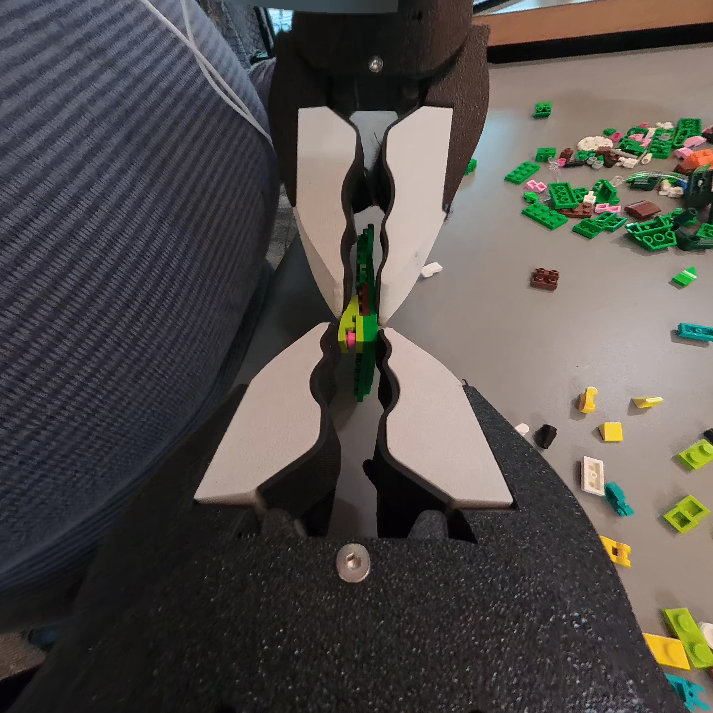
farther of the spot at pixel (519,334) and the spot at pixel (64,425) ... spot at pixel (519,334)
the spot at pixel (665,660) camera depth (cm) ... 10.9
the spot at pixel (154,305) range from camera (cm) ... 13.0
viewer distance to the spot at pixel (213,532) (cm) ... 5.7
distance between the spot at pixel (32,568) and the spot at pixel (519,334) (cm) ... 27.8
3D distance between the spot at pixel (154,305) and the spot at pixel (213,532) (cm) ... 11.0
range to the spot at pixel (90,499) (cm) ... 13.3
